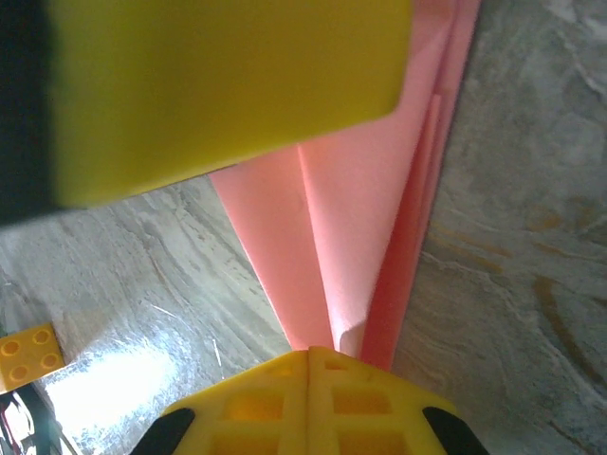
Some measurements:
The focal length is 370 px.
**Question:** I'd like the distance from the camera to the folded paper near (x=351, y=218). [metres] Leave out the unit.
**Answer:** 0.083

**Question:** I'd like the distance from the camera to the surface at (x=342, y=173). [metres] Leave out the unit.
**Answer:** 0.082

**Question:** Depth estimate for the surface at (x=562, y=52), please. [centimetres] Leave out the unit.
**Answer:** 6.1

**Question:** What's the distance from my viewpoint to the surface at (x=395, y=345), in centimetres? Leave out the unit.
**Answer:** 8.9

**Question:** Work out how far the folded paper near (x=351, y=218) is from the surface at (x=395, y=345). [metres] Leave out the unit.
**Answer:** 0.033

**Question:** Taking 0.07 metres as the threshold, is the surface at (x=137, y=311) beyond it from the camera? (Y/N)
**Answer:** Y

